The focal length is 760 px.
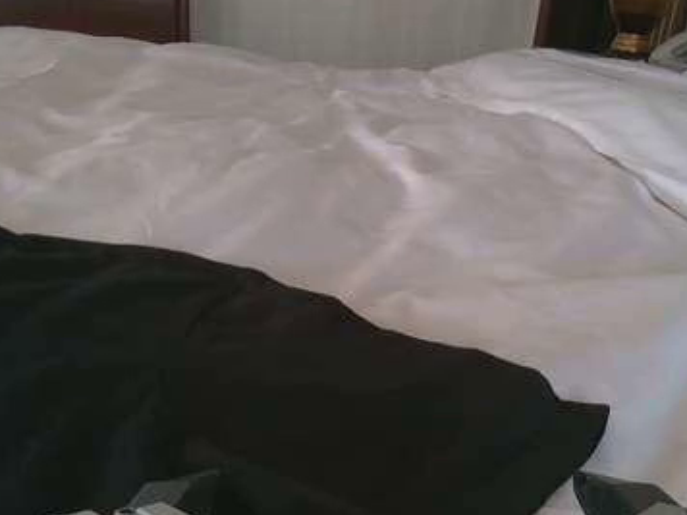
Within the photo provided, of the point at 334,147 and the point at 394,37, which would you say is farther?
the point at 394,37

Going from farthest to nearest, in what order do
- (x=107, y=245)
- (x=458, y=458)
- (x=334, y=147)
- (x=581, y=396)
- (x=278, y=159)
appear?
(x=334, y=147), (x=278, y=159), (x=107, y=245), (x=581, y=396), (x=458, y=458)

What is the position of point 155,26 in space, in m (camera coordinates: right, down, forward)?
(-0.647, -0.795, 2.674)

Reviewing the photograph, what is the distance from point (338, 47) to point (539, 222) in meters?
2.833

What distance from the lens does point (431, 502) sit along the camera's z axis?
0.828ft

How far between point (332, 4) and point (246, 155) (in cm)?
270.3

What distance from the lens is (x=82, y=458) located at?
10.00 inches

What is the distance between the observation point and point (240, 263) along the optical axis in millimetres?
442

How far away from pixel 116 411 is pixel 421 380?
0.124m

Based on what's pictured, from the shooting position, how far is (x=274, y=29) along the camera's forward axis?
317.0 centimetres

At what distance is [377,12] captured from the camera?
10.521 ft

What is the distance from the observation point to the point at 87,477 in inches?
9.67

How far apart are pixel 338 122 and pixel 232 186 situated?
1.150ft

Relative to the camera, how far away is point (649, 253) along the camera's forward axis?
497mm

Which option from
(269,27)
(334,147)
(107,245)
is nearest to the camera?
(107,245)

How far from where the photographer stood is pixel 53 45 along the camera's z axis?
1170 mm

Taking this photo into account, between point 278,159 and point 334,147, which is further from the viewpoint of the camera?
point 334,147

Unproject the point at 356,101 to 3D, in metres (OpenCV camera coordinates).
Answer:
(0.018, -0.209, 1.034)

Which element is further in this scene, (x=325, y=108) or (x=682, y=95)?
(x=325, y=108)

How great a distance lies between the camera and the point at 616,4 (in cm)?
215.3

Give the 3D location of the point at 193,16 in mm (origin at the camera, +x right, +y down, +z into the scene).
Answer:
(-597, -961, 3104)

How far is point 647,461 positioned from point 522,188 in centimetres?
35.0

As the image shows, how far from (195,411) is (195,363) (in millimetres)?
37
